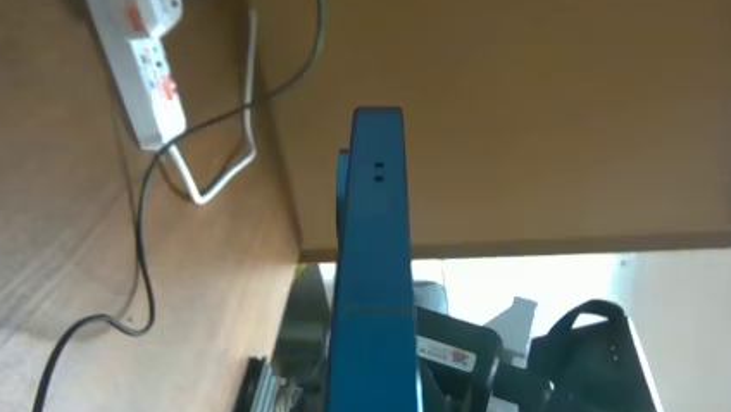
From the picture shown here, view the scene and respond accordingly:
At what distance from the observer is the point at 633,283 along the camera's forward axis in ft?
9.293

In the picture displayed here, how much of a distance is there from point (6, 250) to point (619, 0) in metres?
0.778

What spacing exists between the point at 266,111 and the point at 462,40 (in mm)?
326

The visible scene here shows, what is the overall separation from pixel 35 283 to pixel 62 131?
0.111 metres

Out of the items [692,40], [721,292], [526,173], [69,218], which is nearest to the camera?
[69,218]

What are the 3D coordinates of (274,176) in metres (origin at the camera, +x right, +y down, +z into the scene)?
(-0.145, -0.048, 0.911)

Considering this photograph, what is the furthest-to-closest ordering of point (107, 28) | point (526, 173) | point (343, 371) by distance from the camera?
1. point (526, 173)
2. point (107, 28)
3. point (343, 371)

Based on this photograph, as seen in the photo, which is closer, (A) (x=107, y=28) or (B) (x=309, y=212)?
(A) (x=107, y=28)

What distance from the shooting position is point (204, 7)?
68.8cm

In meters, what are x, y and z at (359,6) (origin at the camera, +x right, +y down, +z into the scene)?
(-0.008, -0.294, 0.816)

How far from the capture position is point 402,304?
3.33 inches

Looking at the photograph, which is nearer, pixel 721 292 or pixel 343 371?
pixel 343 371

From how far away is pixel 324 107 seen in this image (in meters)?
0.910

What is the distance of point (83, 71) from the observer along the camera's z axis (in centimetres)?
44.2

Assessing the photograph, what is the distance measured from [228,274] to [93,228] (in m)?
0.266

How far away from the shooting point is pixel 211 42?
27.42 inches

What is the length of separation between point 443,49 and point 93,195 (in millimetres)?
559

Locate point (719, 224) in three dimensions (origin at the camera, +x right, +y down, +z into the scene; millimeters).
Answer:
(605, 32, 927)

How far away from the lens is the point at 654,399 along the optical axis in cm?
26.8

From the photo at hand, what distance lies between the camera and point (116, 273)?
1.513 feet

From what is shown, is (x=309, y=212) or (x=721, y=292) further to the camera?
(x=721, y=292)

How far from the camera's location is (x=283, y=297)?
909mm

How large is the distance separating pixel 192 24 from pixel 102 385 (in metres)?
0.408
